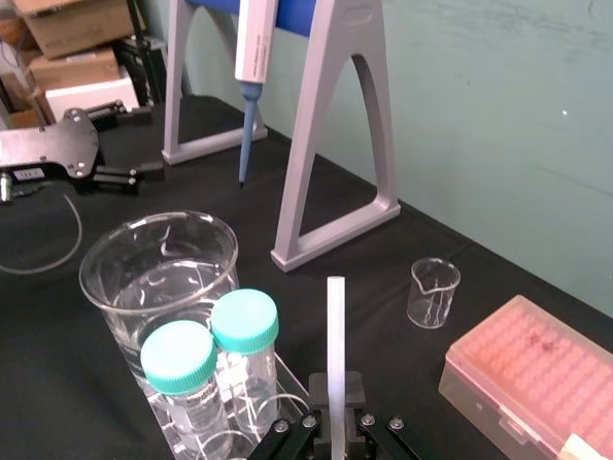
(1) point x=553, y=264 vs point x=73, y=26, which is further away
Solution: Point x=73, y=26.
(2) depth of point x=598, y=68
Report lengths in metres. Roughly is fine.
Solution: 0.51 meters.
(3) How much distance lies between point x=581, y=88 and point x=553, y=264, point to point (metres)? Roughly is fine.
Solution: 0.28 meters.
(4) What's the distance to point x=130, y=88 from the camera position (metres)? Roughly is fine.
Solution: 1.56 meters.
